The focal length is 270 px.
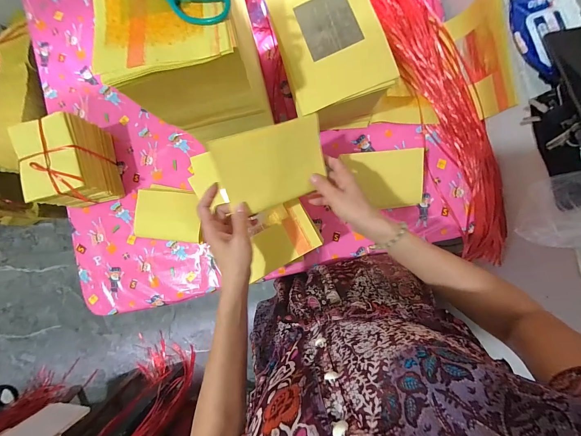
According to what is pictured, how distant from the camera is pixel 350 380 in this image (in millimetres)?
230

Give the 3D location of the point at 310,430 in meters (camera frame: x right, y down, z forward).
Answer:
(0.015, 0.159, 0.204)

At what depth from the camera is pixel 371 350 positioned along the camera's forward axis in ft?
0.80

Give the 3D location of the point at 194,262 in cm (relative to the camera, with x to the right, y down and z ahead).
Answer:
(-23.0, 10.5, 64.9)

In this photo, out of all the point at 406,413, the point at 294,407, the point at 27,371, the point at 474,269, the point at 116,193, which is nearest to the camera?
the point at 406,413

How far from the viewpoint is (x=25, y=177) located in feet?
1.70

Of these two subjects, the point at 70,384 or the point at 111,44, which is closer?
the point at 111,44

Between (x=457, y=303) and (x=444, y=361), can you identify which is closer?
(x=444, y=361)

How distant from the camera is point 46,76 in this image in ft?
2.20

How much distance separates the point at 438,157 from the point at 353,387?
1.823ft

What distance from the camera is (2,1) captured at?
1347 millimetres

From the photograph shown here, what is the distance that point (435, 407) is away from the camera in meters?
0.18

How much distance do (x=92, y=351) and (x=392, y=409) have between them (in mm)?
1723

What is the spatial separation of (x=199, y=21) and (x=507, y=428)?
17.62 inches

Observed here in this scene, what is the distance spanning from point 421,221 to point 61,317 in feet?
5.66

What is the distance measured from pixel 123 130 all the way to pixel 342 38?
1.763ft

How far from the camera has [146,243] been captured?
0.65 meters

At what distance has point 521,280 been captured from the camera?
23.55 inches

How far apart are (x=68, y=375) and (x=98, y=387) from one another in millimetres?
171

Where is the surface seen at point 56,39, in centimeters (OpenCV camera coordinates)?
(-57.0, -43.5, 66.2)

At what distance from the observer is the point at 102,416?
1.20 m

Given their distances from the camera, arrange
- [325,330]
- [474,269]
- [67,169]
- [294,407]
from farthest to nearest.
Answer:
[67,169]
[474,269]
[325,330]
[294,407]

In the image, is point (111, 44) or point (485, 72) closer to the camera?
point (111, 44)
